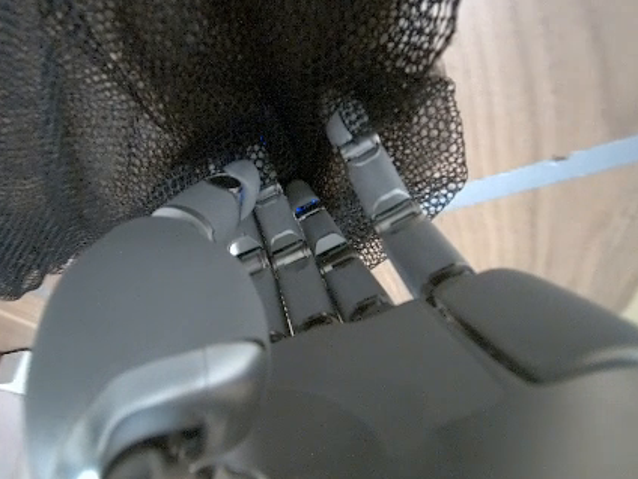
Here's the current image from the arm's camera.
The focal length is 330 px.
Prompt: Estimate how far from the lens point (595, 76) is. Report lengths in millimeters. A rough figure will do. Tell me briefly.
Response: The depth of point (595, 76) is 140 millimetres.

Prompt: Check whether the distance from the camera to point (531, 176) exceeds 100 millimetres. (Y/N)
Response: Y

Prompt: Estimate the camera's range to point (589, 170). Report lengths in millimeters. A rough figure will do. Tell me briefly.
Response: Measured from the camera, point (589, 170) is 173 millimetres away.

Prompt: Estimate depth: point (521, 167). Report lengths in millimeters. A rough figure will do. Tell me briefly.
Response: Point (521, 167) has a depth from the camera of 169 millimetres.

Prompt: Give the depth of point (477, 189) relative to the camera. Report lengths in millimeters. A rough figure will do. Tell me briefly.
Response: In camera coordinates, point (477, 189) has a depth of 177 millimetres.

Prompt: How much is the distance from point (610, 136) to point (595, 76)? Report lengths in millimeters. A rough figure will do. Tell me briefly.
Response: The Euclidean distance from point (610, 136) to point (595, 76) measures 31 millimetres.

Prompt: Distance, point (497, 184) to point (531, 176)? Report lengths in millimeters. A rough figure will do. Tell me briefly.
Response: Measured in 3D, the distance from point (497, 184) to point (531, 176) is 13 millimetres.

